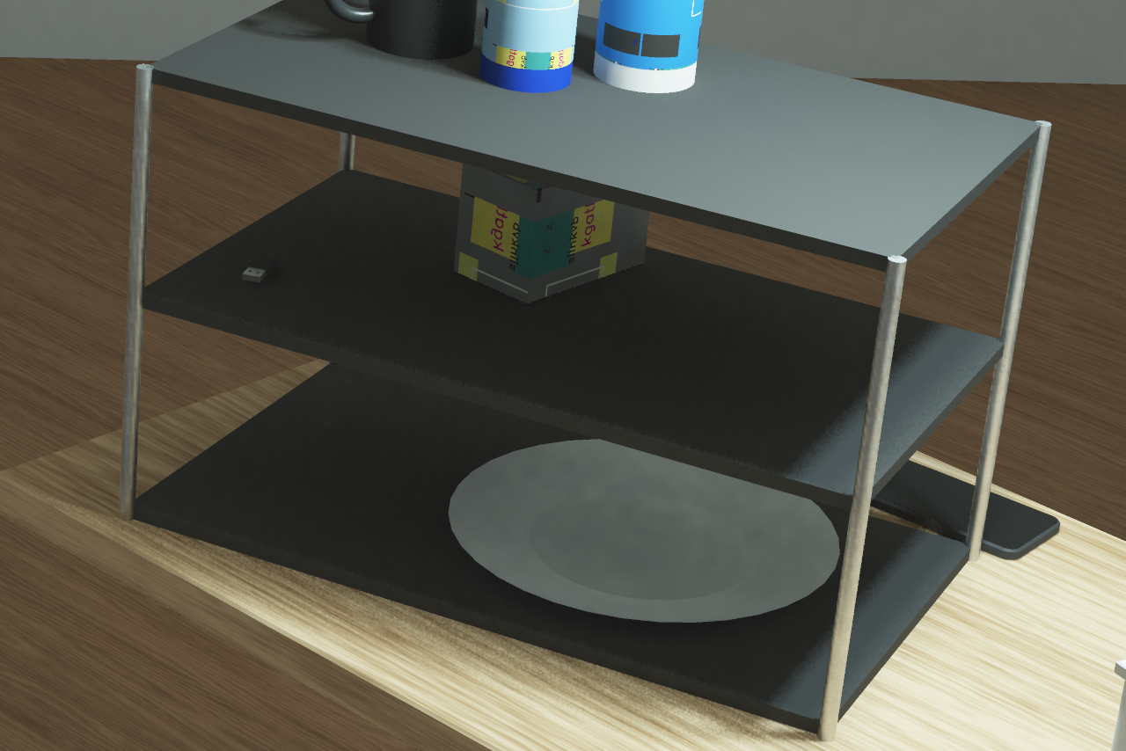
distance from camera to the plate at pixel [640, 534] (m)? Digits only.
2.08
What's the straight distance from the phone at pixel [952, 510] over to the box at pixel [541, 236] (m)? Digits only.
0.36
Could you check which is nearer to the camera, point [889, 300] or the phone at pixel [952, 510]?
point [889, 300]
